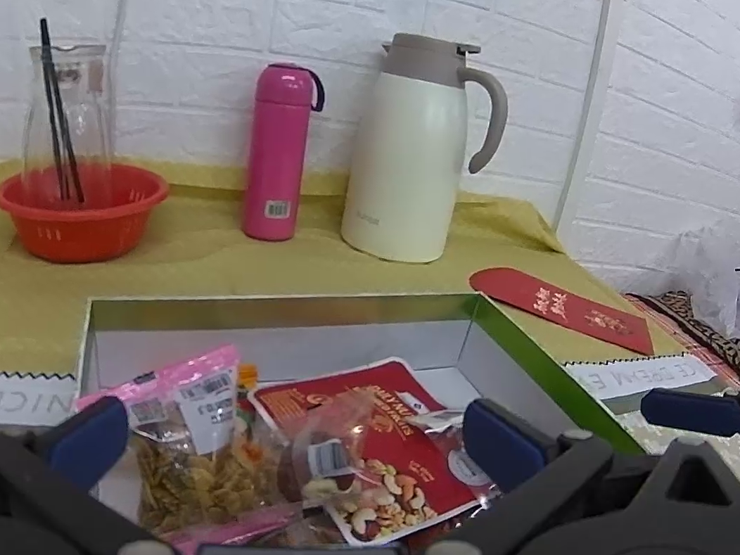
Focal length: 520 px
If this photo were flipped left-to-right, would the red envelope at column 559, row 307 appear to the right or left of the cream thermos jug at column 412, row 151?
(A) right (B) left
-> B
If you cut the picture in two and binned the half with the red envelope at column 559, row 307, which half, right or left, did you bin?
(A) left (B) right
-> B
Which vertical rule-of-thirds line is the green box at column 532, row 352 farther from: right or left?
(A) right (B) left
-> B
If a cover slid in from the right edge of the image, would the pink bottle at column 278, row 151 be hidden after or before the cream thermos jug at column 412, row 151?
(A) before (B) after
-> B
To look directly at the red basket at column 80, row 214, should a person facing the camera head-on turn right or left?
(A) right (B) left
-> A
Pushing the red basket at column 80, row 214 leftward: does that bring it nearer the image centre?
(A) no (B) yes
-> A
